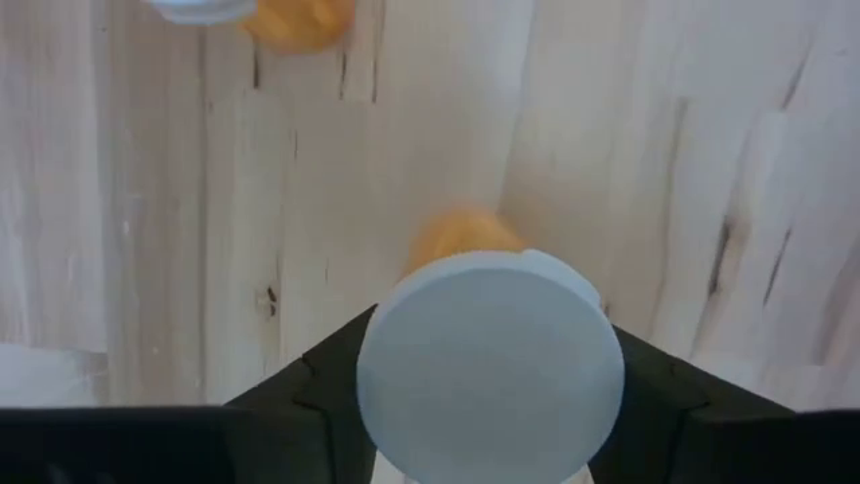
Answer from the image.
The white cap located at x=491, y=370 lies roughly 3.8 cm from the fingertips.
